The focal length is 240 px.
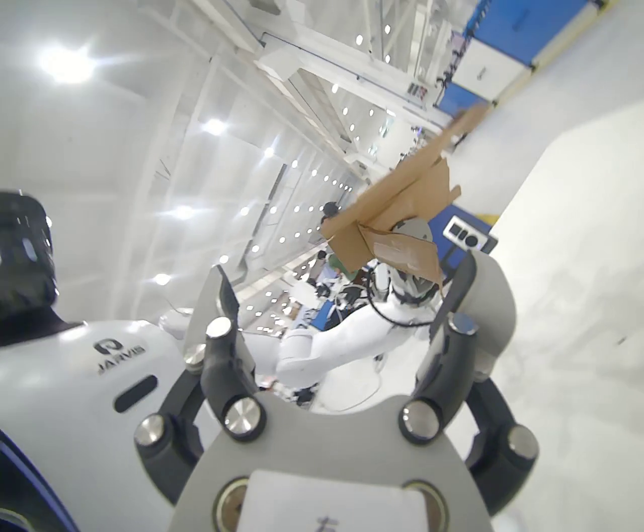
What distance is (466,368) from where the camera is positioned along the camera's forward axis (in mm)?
67

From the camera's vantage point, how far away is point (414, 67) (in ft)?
17.16

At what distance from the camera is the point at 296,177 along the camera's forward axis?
21.658 ft

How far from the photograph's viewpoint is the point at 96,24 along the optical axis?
8.036 feet

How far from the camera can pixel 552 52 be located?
9.303 feet

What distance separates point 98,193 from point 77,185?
288mm

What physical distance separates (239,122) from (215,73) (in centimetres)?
88.7

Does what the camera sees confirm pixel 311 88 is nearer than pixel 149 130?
No

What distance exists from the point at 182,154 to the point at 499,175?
15.871 feet

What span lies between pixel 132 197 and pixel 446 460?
16.532ft

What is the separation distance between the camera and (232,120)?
4579 millimetres

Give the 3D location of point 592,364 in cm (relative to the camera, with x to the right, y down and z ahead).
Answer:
(29.8, 13.1, 25.7)

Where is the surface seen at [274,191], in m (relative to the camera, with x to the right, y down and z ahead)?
(-1.471, -1.615, 6.413)

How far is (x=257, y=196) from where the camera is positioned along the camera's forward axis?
5.89 m

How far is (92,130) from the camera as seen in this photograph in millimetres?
2943

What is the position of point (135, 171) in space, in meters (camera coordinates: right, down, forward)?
(-3.112, -1.277, 3.644)

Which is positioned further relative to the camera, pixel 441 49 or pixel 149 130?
pixel 441 49

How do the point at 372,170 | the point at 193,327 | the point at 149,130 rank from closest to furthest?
the point at 193,327, the point at 149,130, the point at 372,170

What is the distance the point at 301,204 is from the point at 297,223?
0.60 meters

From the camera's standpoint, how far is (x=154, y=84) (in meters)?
3.35

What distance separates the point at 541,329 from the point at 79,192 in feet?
15.81

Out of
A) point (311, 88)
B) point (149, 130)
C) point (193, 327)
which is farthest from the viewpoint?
point (311, 88)

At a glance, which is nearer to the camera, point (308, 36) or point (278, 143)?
point (308, 36)
